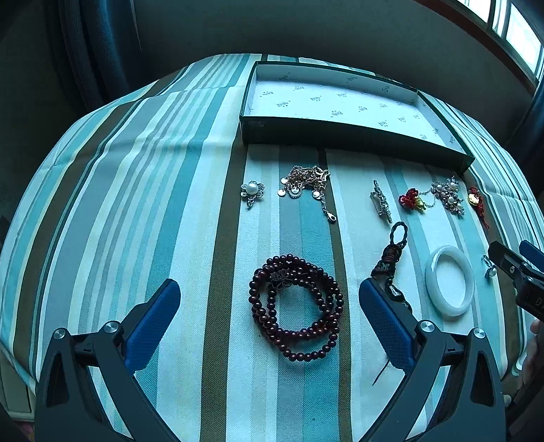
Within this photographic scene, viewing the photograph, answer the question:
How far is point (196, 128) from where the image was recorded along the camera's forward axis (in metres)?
0.24

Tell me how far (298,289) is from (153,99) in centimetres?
38.2

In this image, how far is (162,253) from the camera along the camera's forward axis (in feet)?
0.51

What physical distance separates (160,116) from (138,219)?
184 mm

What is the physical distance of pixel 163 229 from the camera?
0.17 m

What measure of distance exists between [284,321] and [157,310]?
3.34 inches

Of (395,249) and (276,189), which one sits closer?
(395,249)

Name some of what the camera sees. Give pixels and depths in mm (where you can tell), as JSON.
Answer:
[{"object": "box", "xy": [344, 134], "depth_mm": 206}, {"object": "bead bracelet", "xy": [295, 307]}, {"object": "dark knotted cord", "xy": [390, 262]}]

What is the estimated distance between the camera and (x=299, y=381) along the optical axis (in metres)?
0.11

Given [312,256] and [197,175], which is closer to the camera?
[312,256]

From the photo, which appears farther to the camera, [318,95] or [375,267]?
[318,95]

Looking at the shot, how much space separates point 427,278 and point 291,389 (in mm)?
141

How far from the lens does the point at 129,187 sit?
0.19 meters

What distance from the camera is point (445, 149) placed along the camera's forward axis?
19.9 cm

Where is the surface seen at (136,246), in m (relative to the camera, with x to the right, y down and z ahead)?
(-0.116, 0.022, 0.158)

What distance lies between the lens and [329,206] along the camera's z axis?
0.19 meters

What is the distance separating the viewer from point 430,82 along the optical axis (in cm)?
58.6

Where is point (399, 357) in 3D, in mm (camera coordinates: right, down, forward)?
(51, 54, 62)
